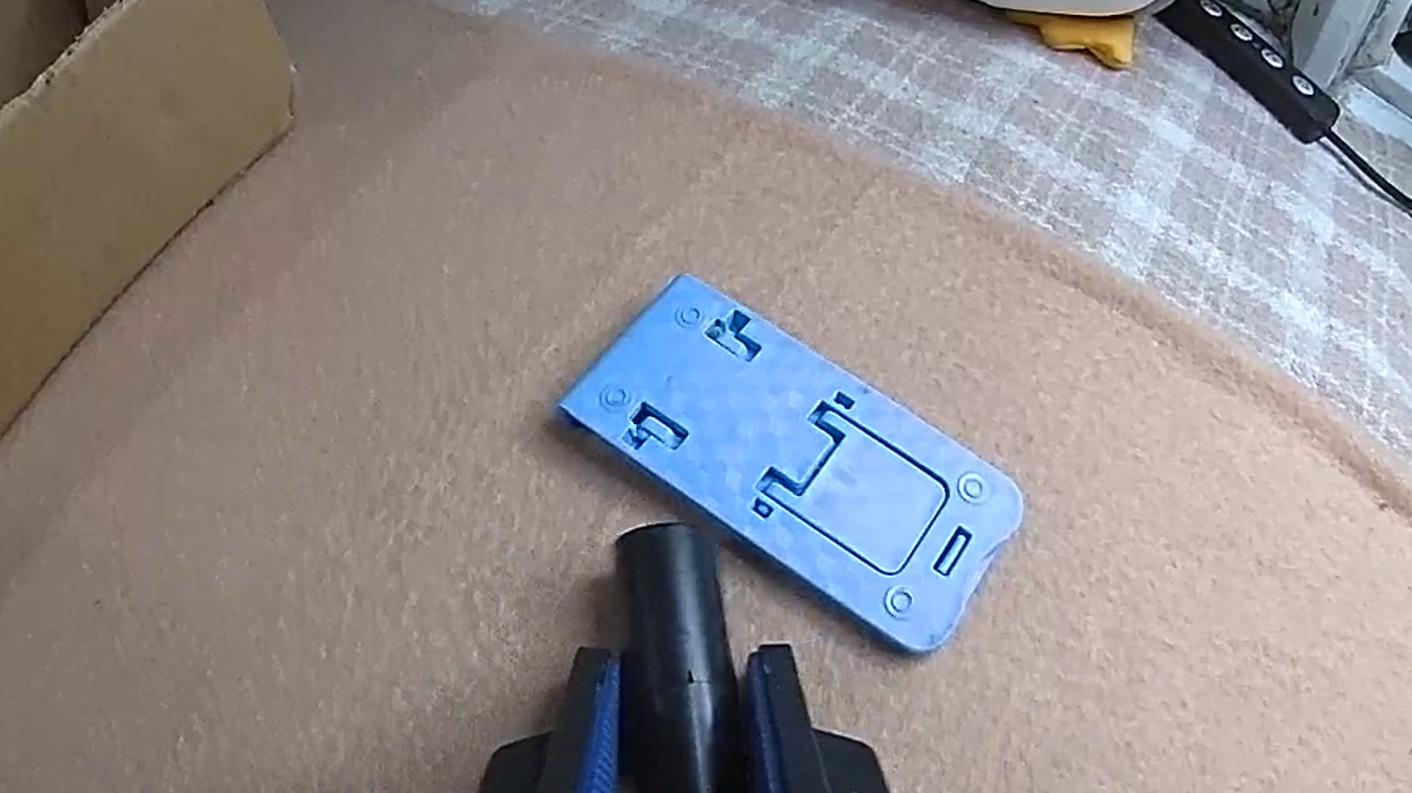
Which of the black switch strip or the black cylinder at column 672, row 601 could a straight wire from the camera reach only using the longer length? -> the black switch strip
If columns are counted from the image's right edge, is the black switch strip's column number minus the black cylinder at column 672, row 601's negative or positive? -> negative
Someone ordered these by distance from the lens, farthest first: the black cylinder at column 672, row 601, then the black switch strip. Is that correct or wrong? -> wrong
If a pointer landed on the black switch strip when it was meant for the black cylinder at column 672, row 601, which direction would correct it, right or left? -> left
